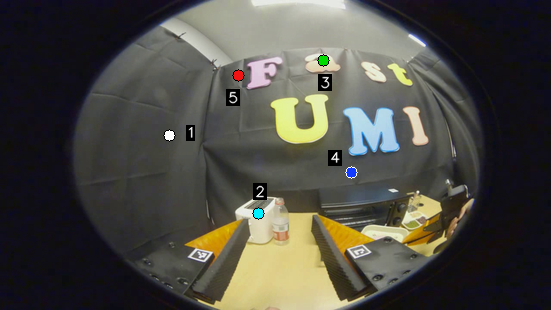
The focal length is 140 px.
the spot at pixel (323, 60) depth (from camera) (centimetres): 80.8
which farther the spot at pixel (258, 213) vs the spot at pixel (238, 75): spot at pixel (238, 75)
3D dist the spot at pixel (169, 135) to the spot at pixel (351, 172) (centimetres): 112.3
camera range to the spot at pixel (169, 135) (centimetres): 65.3
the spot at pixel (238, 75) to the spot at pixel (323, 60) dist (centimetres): 74.8
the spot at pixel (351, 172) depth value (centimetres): 71.2
